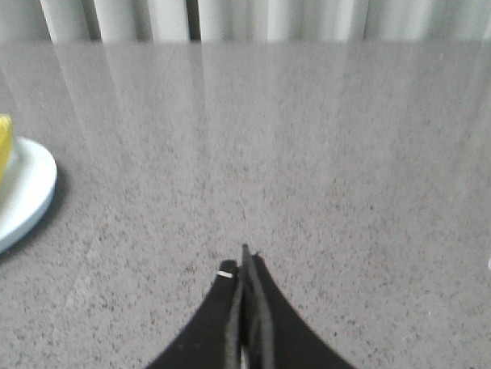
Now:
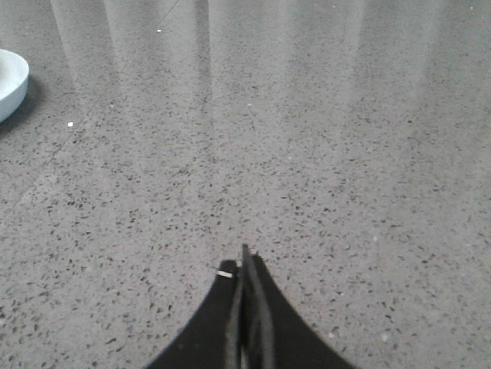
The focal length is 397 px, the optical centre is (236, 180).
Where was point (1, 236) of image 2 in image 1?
[56, 340]
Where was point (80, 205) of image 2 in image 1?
[112, 308]
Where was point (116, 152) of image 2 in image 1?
[135, 249]
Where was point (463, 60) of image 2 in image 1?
[425, 129]
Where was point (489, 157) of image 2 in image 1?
[431, 246]
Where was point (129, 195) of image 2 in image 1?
[148, 296]
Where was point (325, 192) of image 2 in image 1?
[299, 288]
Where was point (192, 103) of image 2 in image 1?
[193, 190]
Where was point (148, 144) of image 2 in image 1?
[160, 239]
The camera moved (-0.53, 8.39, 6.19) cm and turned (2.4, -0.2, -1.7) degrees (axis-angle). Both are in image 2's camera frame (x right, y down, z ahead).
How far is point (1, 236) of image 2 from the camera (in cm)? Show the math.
Match in image 1: (56, 340)
Lens distortion: small
Corrected for the turn = (56, 340) rotated by (-2.4, 0.2, 1.7) degrees = (50, 354)
Disparity in y = 354 - 236 = 118 px
Pixels from centre = 354 - 180 = 174 px
Depth = (focal length × move down - pixels from centre × move ahead) / disparity = (397 × 8.39 - 174 × 6.19) / 118 = (3330.83 - 1077.06) / 118 = 2253.77 / 118 = 19.1 cm
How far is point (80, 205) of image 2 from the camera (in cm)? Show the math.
Match in image 1: (112, 308)
Lens distortion: small
Corrected for the turn = (112, 308) rotated by (-2.4, 0.2, 1.7) degrees = (108, 323)
Disparity in y = 323 - 205 = 118 px
Pixels from centre = 323 - 180 = 143 px
Depth = (focal length × move down - pixels from centre × move ahead) / disparity = (397 × 8.39 - 143 × 6.19) / 118 = (3330.83 - 885.17) / 118 = 2445.66 / 118 = 20.7 cm
